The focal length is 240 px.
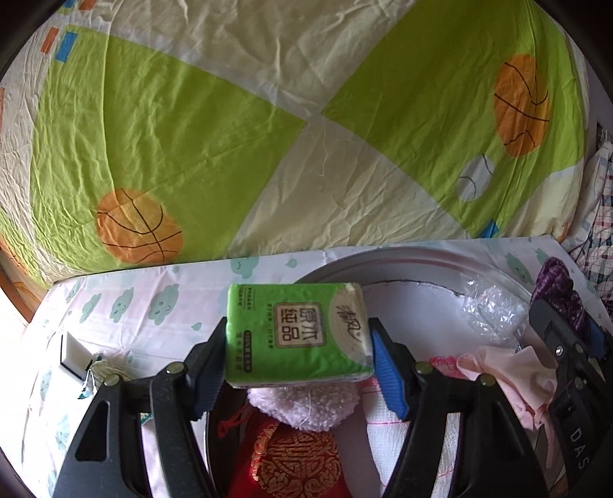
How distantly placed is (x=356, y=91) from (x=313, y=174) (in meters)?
0.102

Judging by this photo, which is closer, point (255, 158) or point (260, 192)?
point (255, 158)

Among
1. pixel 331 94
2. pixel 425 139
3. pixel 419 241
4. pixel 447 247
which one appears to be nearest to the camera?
pixel 331 94

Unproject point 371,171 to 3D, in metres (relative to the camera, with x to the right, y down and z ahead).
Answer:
(0.082, -0.103, 0.245)

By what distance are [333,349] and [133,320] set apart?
290 millimetres

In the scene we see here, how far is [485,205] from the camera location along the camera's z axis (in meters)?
0.252

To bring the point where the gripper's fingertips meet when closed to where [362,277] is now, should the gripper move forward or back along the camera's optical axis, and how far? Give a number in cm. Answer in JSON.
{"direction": "forward", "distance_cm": 8.3}

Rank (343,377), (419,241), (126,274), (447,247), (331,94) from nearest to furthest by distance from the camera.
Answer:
(343,377) < (331,94) < (447,247) < (419,241) < (126,274)

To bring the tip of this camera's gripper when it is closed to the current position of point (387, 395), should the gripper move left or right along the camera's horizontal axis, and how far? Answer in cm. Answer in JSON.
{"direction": "right", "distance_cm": 3.5}

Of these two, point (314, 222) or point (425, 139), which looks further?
point (314, 222)

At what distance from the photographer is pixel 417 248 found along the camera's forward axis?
0.195m

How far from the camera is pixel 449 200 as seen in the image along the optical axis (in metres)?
0.255

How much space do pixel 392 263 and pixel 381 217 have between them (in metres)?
0.104

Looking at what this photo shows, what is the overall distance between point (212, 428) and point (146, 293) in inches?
10.31

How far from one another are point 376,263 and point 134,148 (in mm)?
270

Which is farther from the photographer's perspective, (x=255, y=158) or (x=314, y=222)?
(x=314, y=222)

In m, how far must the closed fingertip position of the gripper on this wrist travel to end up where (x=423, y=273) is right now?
0.146

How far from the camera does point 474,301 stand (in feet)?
0.551

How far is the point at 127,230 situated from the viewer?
25.2 centimetres

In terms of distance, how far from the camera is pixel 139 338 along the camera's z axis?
0.761 ft

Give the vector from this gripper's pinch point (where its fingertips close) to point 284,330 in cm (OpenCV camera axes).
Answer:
(-0.6, -0.5, -3.1)

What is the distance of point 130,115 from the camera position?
6.02 inches

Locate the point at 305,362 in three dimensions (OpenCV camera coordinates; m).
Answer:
(0.002, 0.042, 0.092)

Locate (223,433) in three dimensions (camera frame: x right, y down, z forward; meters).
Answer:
(-0.045, 0.101, 0.106)

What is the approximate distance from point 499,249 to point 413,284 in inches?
7.77

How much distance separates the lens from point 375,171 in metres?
0.245

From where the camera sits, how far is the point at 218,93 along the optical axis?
159mm
